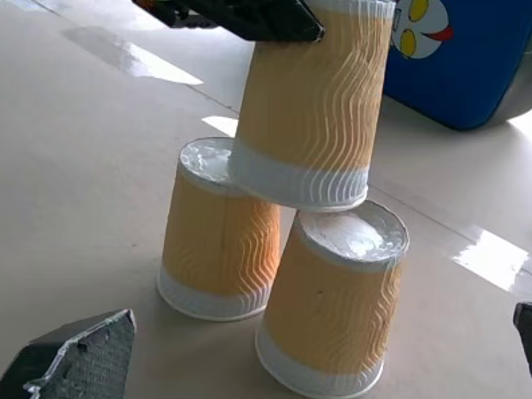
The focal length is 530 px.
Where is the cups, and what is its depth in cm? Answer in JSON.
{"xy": [308, 227], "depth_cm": 24.2}
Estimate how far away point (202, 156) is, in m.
0.28
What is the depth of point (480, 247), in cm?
38.9
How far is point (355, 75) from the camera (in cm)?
21.5
